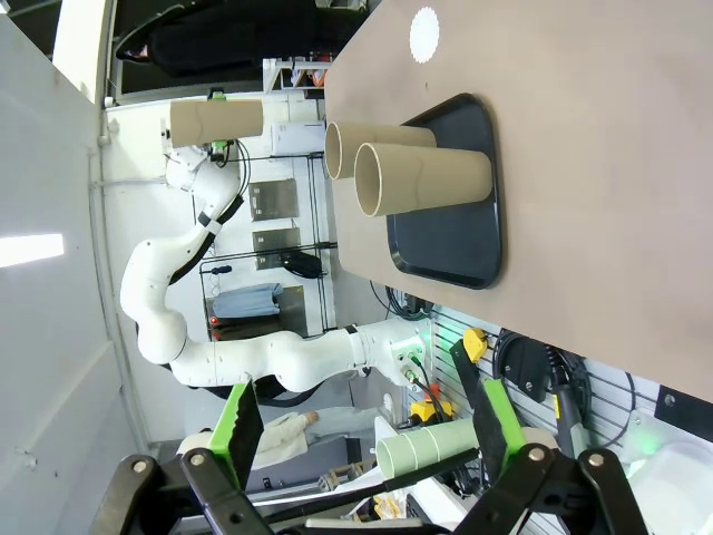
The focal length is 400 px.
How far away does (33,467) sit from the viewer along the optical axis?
153.5cm

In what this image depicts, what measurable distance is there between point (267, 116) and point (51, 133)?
2312mm

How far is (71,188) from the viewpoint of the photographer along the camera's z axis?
2928 mm

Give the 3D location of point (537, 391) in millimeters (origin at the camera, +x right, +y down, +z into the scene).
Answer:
(310, 196, 630)

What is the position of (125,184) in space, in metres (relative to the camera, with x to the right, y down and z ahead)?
(-2.507, -1.010, 3.791)

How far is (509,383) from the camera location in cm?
71.4

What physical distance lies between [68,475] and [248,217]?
10.040 ft

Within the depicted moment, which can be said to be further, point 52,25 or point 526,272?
point 52,25

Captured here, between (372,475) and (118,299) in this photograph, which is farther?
(118,299)

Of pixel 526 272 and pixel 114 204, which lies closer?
pixel 526 272

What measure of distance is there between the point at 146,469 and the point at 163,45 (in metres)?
2.561

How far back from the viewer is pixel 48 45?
2.715 m

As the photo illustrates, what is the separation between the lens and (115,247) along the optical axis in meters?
3.819

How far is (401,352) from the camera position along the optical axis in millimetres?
1005

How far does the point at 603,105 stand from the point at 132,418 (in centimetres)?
474.7

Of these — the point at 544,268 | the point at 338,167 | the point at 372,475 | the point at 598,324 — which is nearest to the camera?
the point at 598,324

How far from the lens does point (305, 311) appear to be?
4.489 m

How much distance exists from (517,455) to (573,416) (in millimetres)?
531

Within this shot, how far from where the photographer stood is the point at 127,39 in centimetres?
188.4

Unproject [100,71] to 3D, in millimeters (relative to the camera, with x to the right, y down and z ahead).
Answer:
(-2775, -2229, 3335)

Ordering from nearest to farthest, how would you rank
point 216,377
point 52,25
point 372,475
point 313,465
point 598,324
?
1. point 598,324
2. point 216,377
3. point 372,475
4. point 52,25
5. point 313,465

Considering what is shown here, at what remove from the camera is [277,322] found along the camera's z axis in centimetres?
410.6

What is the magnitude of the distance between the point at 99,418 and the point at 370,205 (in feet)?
11.512
